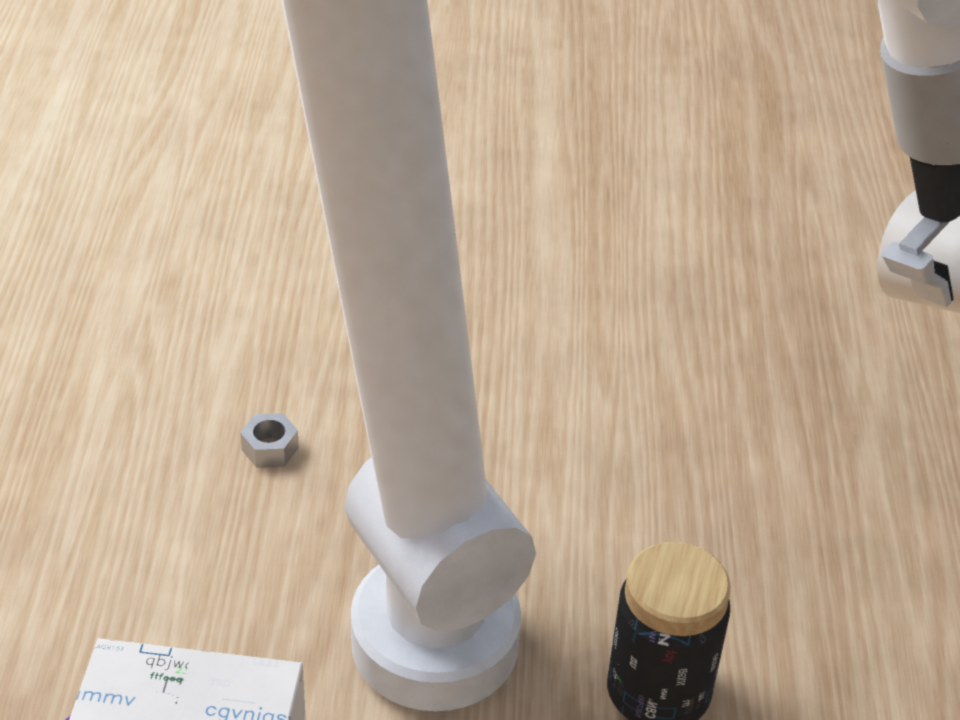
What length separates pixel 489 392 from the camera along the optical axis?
3.864 ft

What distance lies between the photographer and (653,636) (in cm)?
92.6

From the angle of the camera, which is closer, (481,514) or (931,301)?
(481,514)

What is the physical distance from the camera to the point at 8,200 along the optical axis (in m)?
1.31

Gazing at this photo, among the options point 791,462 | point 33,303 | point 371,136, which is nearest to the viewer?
point 371,136

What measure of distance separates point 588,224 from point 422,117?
60.9 centimetres

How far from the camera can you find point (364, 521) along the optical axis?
3.091ft

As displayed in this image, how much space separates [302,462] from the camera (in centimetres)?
112.4

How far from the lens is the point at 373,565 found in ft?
3.49

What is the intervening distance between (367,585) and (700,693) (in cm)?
20.0

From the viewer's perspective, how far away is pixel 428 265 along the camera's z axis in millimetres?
770

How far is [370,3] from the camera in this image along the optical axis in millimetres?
662

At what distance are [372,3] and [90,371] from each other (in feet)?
1.90

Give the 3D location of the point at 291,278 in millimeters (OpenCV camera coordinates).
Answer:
(-137, -59, 1256)

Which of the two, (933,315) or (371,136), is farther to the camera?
(933,315)

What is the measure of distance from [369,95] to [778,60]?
2.836 ft

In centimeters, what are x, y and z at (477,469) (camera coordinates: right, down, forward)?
(-0.1, 5.6, 89.3)

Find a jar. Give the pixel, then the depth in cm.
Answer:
[669, 633], 92.1 cm
